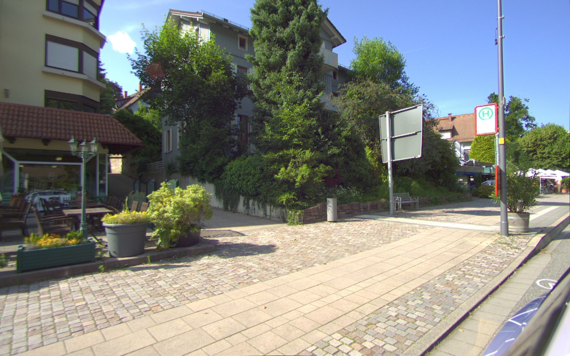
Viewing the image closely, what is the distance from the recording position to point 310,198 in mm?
11234

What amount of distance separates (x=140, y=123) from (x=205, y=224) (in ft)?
78.1

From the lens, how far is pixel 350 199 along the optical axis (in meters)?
12.3

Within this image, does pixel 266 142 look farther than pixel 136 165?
No

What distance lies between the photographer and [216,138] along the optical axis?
1478cm

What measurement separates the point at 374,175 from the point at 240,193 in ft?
24.9

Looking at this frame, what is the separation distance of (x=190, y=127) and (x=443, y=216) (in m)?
12.6

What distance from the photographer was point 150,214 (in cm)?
592

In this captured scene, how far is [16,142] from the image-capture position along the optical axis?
1211 cm

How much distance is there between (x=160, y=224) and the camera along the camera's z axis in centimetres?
593

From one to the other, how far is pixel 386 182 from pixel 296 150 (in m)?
6.82

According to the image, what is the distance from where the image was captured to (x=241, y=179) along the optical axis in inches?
461

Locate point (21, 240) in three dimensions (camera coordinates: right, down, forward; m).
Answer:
(-6.35, 1.55, 7.21)

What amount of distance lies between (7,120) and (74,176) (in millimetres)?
4410

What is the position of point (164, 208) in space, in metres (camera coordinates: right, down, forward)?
(-2.29, 0.64, 5.75)

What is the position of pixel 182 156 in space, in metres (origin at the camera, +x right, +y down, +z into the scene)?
(-5.24, -0.92, 15.62)

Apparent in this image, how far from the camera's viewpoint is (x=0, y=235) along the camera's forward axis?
761cm

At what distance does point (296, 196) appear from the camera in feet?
35.2

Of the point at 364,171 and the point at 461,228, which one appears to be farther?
the point at 364,171

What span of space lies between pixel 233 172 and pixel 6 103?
9.60 metres

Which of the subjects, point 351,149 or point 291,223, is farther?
point 351,149

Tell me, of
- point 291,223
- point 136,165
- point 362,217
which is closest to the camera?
point 291,223

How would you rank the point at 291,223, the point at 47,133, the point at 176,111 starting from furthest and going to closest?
the point at 176,111 > the point at 47,133 > the point at 291,223
